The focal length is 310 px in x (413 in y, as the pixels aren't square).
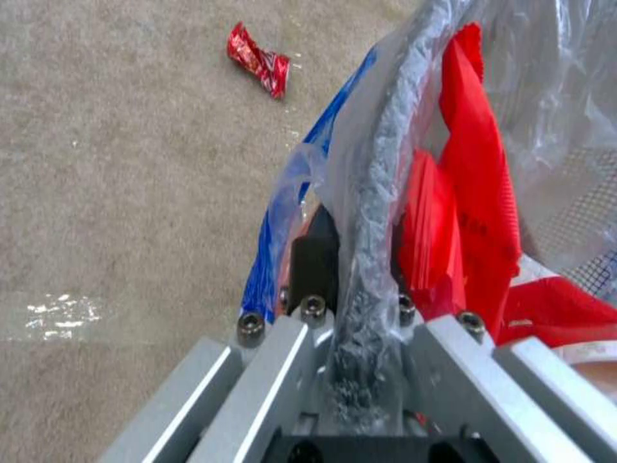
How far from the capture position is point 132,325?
397mm

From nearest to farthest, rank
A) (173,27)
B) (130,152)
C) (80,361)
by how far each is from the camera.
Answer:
(80,361), (130,152), (173,27)

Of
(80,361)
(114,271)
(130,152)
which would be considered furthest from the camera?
(130,152)

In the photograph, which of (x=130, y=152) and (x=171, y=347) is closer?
(x=171, y=347)

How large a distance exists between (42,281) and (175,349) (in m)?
0.17

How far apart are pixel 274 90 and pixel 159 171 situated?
22.8cm

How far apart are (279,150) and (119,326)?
315 millimetres

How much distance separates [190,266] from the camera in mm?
443

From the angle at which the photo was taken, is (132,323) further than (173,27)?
No

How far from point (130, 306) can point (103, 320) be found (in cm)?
3.1

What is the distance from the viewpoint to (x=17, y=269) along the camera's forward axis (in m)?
0.37

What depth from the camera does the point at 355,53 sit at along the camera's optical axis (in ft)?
2.32

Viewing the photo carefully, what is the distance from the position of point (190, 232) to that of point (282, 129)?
0.717 feet

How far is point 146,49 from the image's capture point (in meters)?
0.53

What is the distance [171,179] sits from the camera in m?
0.47

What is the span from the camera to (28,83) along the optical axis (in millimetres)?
443

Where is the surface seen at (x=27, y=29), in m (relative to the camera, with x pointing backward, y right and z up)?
(-0.467, -0.419, 0.225)

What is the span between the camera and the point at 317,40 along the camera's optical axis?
0.68 meters

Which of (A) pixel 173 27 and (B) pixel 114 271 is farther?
(A) pixel 173 27

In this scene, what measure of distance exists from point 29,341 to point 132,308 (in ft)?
0.35

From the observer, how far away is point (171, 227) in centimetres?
45.1

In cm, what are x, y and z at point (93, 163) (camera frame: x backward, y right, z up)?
(-44.0, -30.3, 7.2)

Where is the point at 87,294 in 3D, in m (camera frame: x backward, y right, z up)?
(-0.390, -0.277, -0.060)
